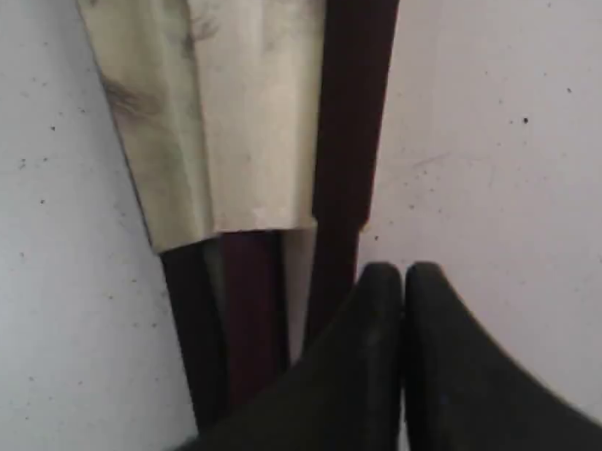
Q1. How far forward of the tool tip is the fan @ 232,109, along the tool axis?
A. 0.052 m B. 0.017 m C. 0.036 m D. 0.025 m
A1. C. 0.036 m

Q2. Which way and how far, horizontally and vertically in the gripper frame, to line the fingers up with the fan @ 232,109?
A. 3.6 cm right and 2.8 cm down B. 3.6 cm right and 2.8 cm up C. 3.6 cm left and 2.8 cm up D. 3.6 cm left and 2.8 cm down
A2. C. 3.6 cm left and 2.8 cm up

